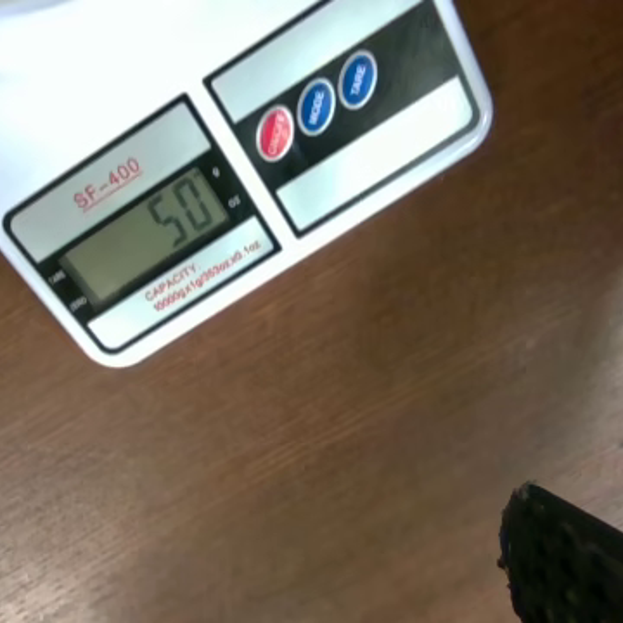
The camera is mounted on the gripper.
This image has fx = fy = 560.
* **the scale seen at (166, 139) observed depth:** 166 mm.
* **the scale seen at (166, 139) vertical alignment error from the tool axis, hand camera:** 45 mm up.
* **the scale seen at (166, 139) side relative to gripper (left/right):** Left.
